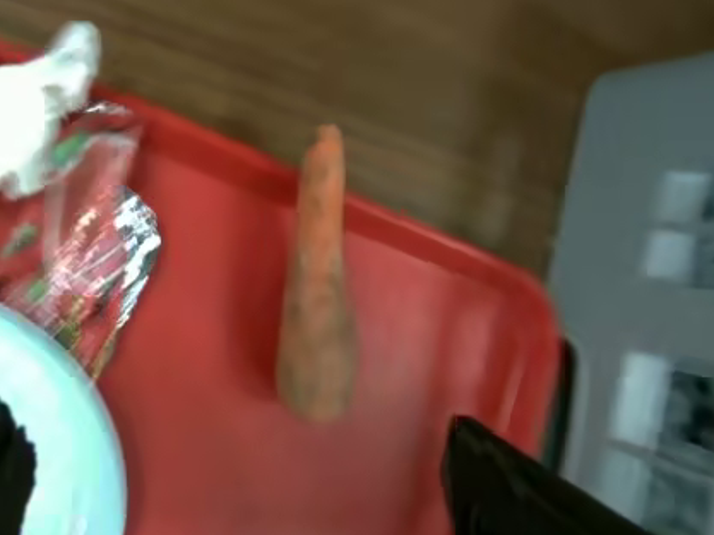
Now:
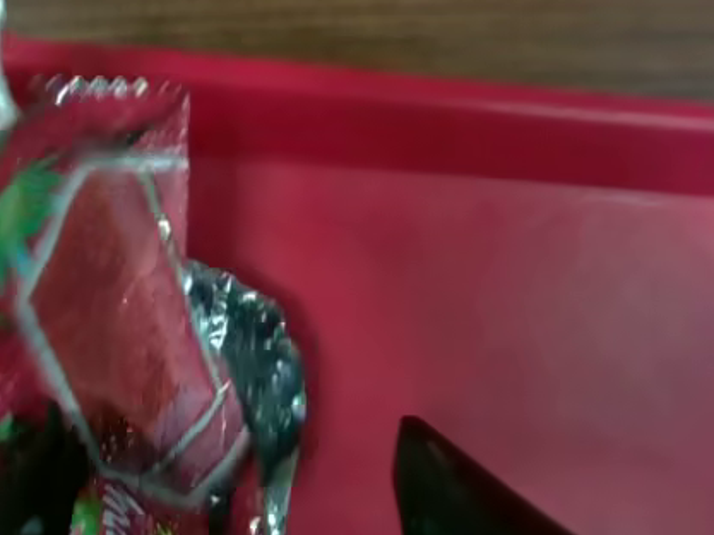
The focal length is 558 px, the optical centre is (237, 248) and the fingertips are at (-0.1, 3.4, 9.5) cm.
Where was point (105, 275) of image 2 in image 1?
[97, 178]
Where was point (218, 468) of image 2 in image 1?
[107, 278]
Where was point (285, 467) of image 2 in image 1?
[139, 283]
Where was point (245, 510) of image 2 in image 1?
[120, 300]
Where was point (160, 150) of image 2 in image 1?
[126, 138]
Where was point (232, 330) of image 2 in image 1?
[134, 217]
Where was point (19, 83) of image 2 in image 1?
[89, 97]
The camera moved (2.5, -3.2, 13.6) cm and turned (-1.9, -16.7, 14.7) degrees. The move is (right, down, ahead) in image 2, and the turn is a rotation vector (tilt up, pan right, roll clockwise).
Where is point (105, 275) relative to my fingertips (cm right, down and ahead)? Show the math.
Same point in image 1: (97, 178)
Lens distortion: small
With the camera's turn undone = (97, 178) rotated by (1.9, 16.7, -14.7) degrees = (246, 178)
Disparity in x = 246 - 105 = 141 px
Pixels from centre = 246 - 237 = 9 px
Depth = (focal length × move right - pixels from centre × move ahead) / disparity = (558 × 2.5 - 9 × 13.6) / 141 = (1395 - 122.4) / 141 = 1272.6 / 141 = 9.0 cm
Right of the camera = (x - centre x) × depth / focal length = (105 - 237) × 9.0 / 558 = -2.1 cm
Down from the camera = (y - centre y) × depth / focal length = (275 - 248) × 9.0 / 558 = 0.4 cm
Offset = (right, down, depth) - fingertips = (-2.1, 0.4, 9.0) - (-0.1, 3.4, 9.5) = (-2.0, -3.0, -0.5) cm
Would the fingertips close on that exact spot? no
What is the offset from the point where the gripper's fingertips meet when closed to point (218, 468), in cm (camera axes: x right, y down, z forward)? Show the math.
Same point in image 1: (107, 278)
Lens distortion: small
With the camera's turn undone = (107, 278) rotated by (1.9, 16.7, -14.7) degrees = (279, 270)
Disparity in y = 270 - 468 = -198 px
Pixels from centre = 270 - 248 = 22 px
Depth = (focal length × move down - pixels from centre × move ahead) / disparity = (558 × (-3.2) - 22 × 13.6) / (-198) = (-1785.6 - 299.2) / (-198) = -2084.8 / (-198) = 10.5 cm
Right of the camera = (x - centre x) × depth / focal length = (218 - 237) × 10.5 / 558 = -0.4 cm
Down from the camera = (y - centre y) × depth / focal length = (468 - 248) × 10.5 / 558 = 4.1 cm
Offset = (right, down, depth) - fingertips = (-0.4, 4.1, 10.5) - (-0.1, 3.4, 9.5) = (-0.3, 0.7, 1.0) cm
Would the fingertips close on that exact spot? maybe
